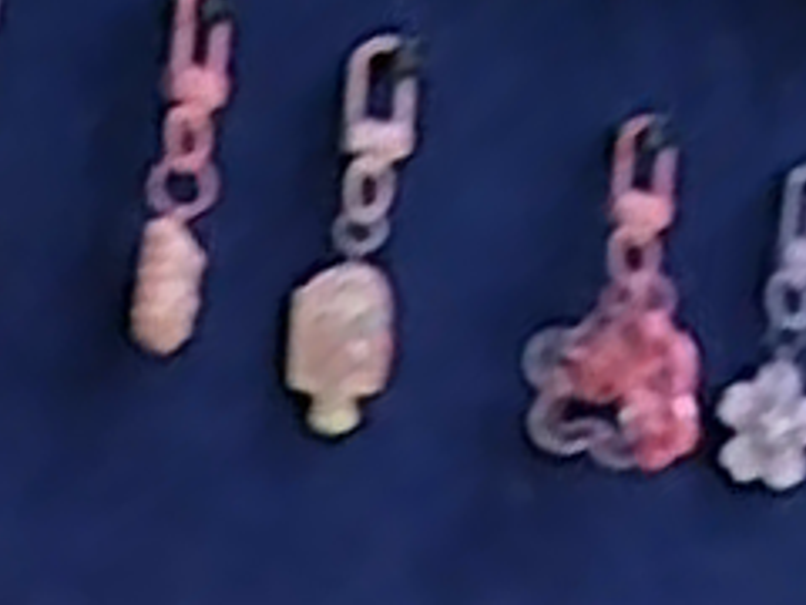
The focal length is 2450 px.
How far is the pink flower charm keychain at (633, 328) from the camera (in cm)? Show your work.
Endpoints: (628, 118), (653, 473)
Actual size ≈ 6.6 cm
Size in the image = √((653 − 628)² + (473 − 118)²) = 356 px
Distance from the camera = focal length × actual size / size in the image = 2450 × 6.6 / 356 = 45.4 cm
